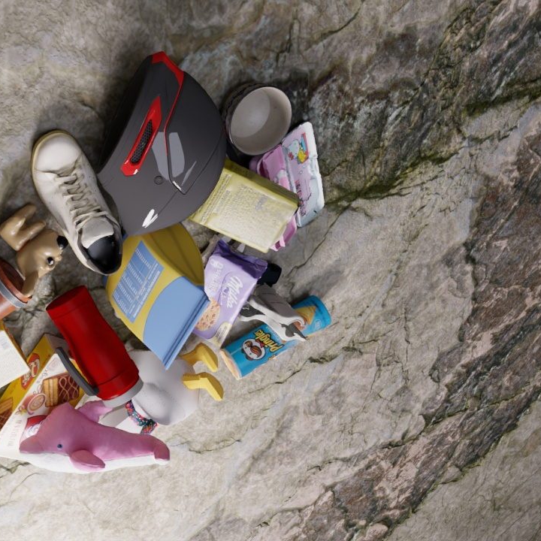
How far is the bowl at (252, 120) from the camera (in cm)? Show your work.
Edge pixels: (256, 83), (256, 155)
Physical size parallel to the image plane ≈ 11.6 cm
Size in pixels = 155 - 83 = 72 px
Focal length ≈ 690 px
Depth = focal length × physical size / size in pixels = 690 × 11.6 / 72 = 111.2 cm
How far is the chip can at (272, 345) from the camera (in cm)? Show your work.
Edge pixels: (227, 365), (326, 307)
Physical size parallel to the image plane ≈ 23.3 cm
Size in pixels = √((326 - 227)² + (365 - 307)²) = 115 px
Depth = focal length × physical size / size in pixels = 690 × 23.3 / 115 = 139.8 cm
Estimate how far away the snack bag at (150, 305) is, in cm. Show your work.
Edge pixels: (124, 241), (198, 322)
Physical size parallel to the image plane ≈ 17.4 cm
Size in pixels = √((198 - 124)² + (322 - 241)²) = 110 px
Depth = focal length × physical size / size in pixels = 690 × 17.4 / 110 = 109.1 cm
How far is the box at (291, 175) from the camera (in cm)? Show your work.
Edge pixels: (308, 122), (273, 250)
Physical size parallel to the image plane ≈ 23.7 cm
Size in pixels = √((308 - 273)² + (250 - 122)²) = 133 px
Depth = focal length × physical size / size in pixels = 690 × 23.7 / 133 = 123.0 cm
